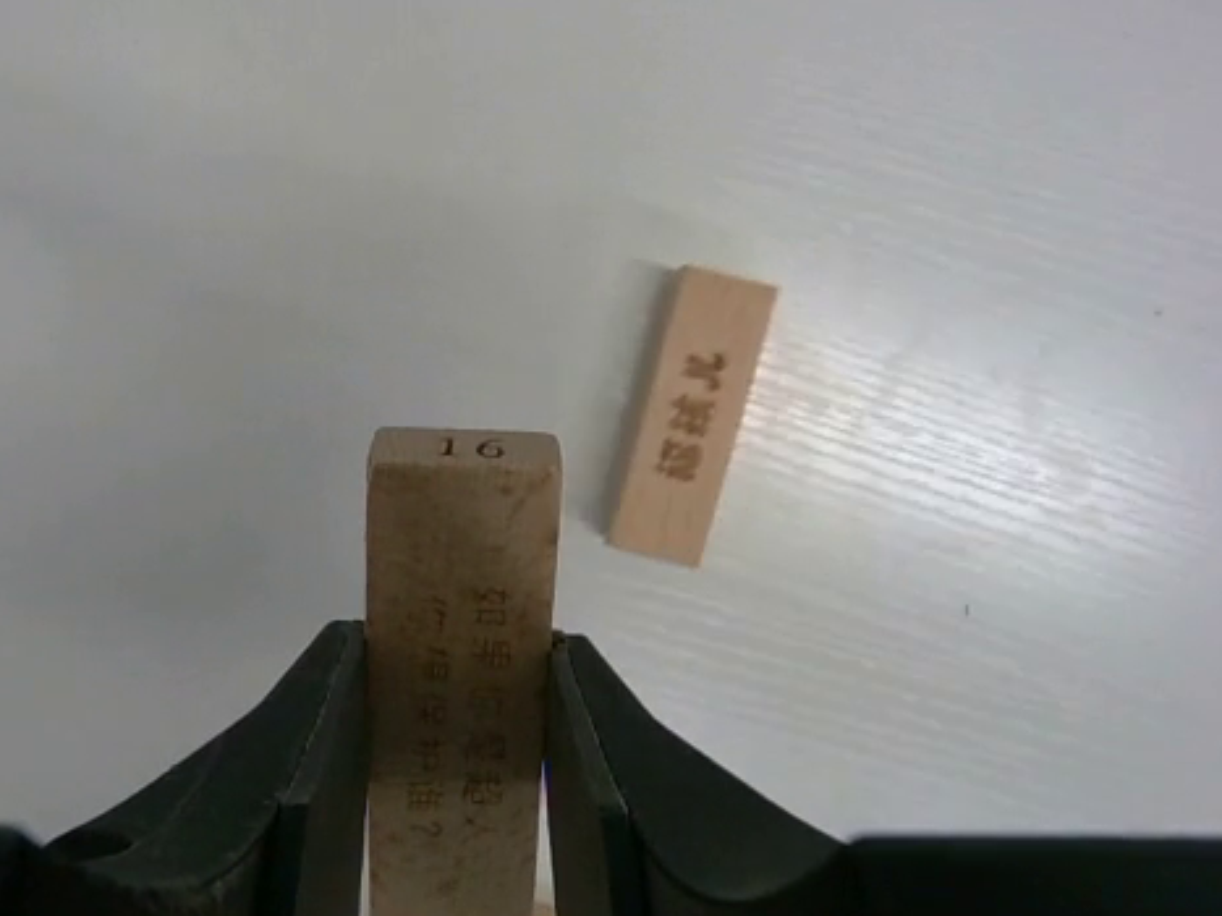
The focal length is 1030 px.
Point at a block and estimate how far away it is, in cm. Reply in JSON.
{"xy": [723, 312], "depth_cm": 26.0}
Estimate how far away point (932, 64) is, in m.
0.273
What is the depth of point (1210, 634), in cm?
28.7
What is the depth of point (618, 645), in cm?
30.3
